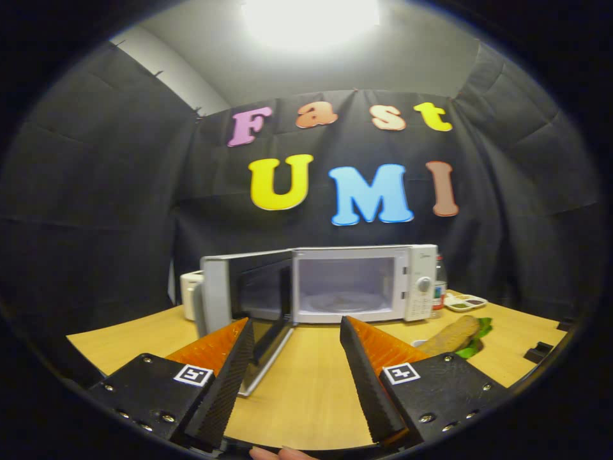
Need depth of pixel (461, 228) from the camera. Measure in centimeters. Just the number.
77.7
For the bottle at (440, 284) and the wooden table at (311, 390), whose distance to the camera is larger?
bottle
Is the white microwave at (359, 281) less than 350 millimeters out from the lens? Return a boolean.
False
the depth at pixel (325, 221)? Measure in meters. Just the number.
0.870
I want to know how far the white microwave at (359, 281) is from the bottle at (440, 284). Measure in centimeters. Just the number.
23.5
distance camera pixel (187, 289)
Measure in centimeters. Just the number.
50.7
